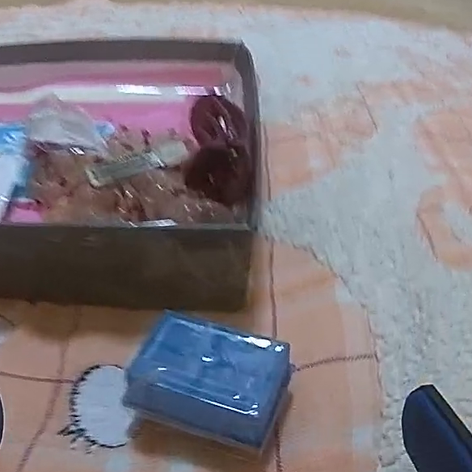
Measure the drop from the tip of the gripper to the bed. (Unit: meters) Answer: The tips are 0.02 m up.
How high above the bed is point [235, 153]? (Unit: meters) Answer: It's 0.03 m up.
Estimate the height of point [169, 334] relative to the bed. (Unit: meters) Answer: It's 0.02 m up.
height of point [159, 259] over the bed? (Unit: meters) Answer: Its height is 0.02 m.
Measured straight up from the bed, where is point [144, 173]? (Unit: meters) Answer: It's 0.02 m up.
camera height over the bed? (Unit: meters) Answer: The camera is at 0.13 m.
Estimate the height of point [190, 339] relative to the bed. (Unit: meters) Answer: It's 0.02 m up.
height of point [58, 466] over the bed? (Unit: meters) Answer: Its height is 0.00 m.
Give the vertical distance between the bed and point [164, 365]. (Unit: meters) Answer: It's 0.02 m up.
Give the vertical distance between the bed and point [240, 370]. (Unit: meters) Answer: It's 0.02 m up.
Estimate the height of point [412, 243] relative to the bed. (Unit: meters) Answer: It's 0.00 m up.
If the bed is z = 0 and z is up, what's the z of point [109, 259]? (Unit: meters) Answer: It's 0.02 m up.
